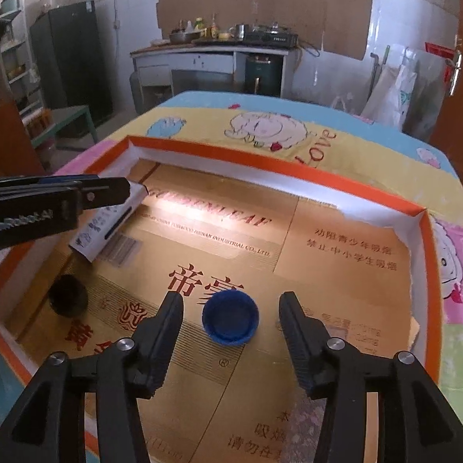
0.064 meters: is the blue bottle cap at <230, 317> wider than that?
No
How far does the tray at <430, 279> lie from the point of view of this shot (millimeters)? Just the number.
123
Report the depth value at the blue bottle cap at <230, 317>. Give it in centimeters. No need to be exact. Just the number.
13
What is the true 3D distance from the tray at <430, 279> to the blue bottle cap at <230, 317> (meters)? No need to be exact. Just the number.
0.14
